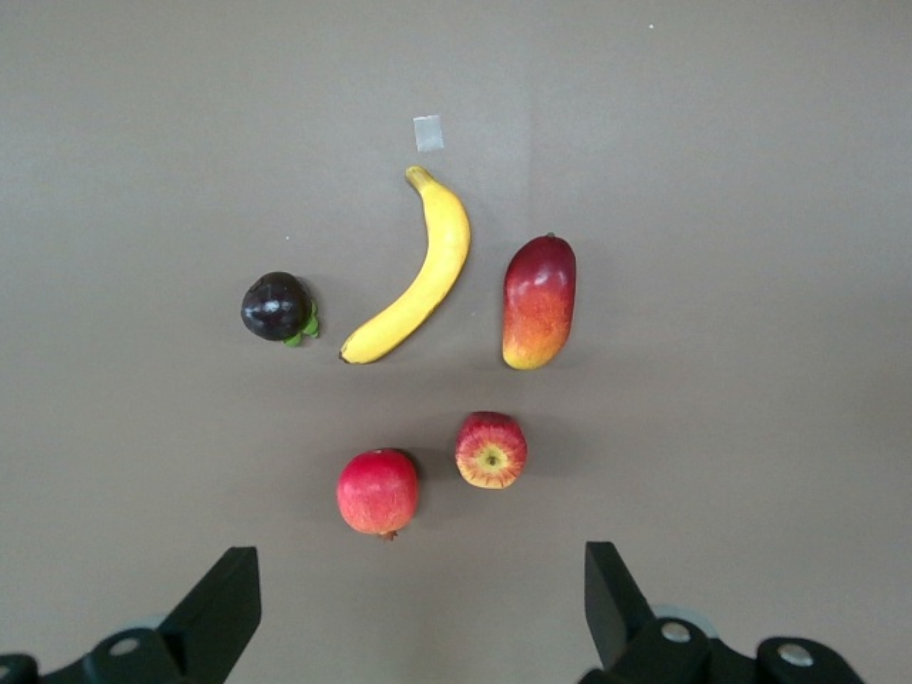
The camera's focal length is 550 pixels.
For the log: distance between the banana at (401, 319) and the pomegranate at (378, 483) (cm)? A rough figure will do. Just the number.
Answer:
15
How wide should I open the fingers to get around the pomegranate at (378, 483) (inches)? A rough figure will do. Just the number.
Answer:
3
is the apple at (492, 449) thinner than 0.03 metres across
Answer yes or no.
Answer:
no
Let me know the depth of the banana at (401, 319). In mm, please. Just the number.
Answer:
496
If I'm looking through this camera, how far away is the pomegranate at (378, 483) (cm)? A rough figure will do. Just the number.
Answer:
50
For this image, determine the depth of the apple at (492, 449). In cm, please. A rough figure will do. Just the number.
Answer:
49
